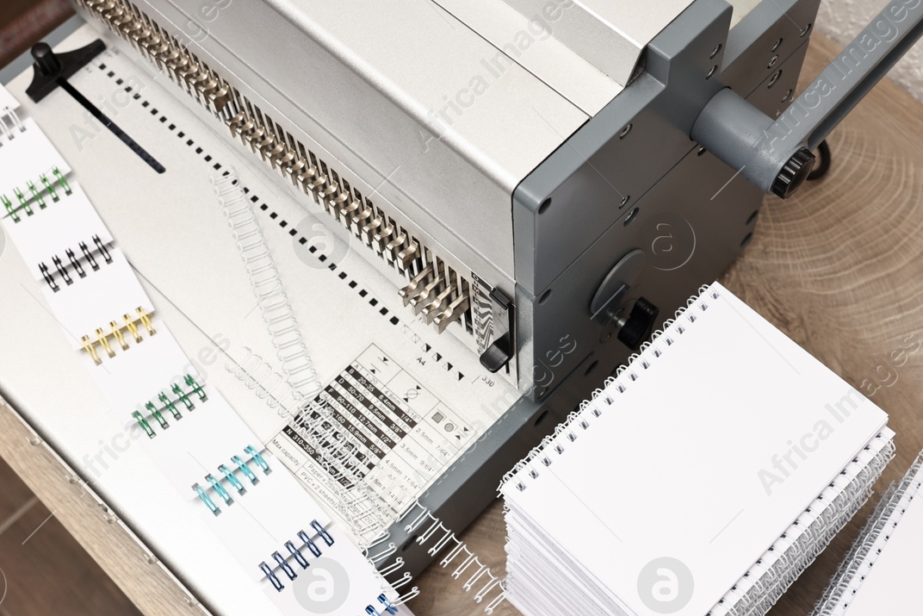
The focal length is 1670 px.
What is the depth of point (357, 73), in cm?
93.0
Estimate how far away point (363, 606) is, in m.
1.027
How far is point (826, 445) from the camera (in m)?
0.954
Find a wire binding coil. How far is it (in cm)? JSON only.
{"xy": [267, 287], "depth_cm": 109.8}
